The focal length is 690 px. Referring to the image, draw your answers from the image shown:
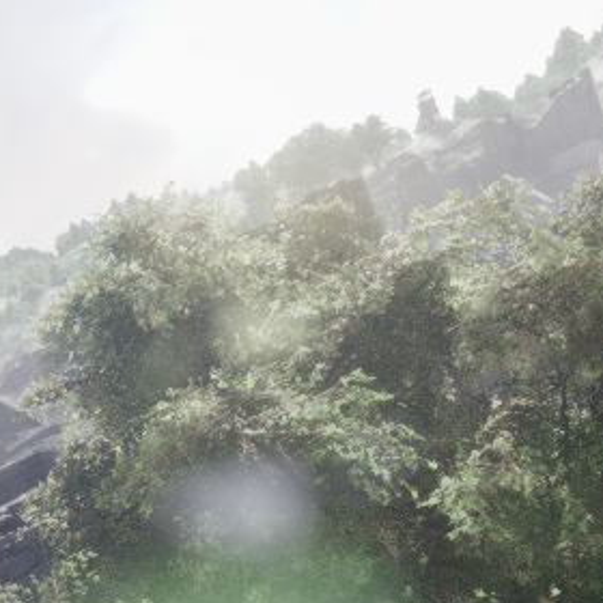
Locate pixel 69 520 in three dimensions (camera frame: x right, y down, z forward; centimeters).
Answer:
(-271, 256, 759)

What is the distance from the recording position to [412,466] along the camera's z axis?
417 centimetres

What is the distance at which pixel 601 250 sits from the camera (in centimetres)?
547

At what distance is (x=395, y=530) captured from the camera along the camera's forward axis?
4362 mm

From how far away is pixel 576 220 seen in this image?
17.4 meters

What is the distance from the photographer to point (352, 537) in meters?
4.18

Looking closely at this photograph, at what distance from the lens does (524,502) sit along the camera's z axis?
4516 millimetres

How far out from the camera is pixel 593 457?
14.1 feet

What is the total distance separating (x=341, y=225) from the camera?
37.1 feet

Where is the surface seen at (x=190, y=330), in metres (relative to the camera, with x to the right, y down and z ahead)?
(-1.18, 0.34, 7.26)

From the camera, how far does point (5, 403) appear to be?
52349 millimetres
